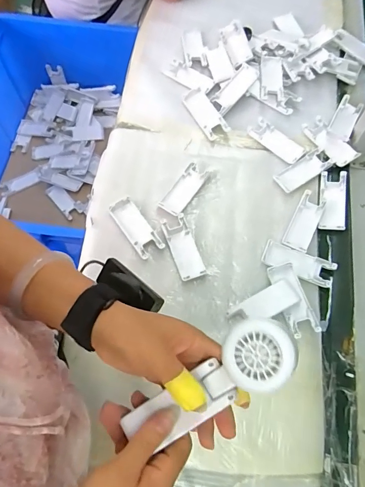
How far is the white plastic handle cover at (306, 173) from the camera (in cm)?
61.6
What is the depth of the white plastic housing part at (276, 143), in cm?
63.9
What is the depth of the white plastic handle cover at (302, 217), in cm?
58.1
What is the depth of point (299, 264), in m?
0.545
